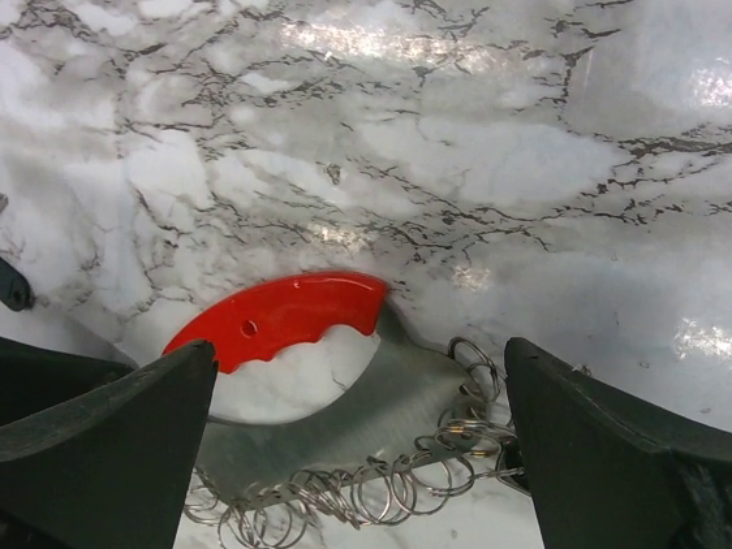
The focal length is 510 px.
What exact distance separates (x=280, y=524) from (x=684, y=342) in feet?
0.61

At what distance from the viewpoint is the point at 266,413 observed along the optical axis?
21.8cm

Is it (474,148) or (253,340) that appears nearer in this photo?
(474,148)

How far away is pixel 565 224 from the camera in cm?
14.5

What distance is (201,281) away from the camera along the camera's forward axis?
0.21 metres

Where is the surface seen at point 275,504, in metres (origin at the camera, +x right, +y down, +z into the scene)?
(-0.041, 0.105, 0.231)

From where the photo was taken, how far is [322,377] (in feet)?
0.65

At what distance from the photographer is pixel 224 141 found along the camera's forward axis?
0.19 m

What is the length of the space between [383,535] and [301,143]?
0.16m

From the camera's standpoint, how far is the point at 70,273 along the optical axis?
247 millimetres

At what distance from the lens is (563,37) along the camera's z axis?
0.13 meters

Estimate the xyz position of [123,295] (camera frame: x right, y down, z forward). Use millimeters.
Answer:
(-111, 10, 236)

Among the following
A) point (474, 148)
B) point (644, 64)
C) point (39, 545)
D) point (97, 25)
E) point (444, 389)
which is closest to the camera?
point (39, 545)

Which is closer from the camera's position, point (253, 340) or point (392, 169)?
point (392, 169)

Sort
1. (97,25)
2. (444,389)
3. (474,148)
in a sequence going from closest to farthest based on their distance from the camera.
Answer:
(474,148) < (444,389) < (97,25)

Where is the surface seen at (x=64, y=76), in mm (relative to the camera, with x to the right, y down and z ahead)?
(-124, -82, 212)

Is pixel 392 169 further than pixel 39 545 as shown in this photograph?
Yes

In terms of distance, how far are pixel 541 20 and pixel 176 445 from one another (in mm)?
142

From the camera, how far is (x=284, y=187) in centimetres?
18.2

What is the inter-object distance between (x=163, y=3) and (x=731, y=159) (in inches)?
7.28

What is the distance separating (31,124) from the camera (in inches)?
9.02

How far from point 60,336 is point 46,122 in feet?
0.35

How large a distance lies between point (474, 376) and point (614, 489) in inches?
3.59
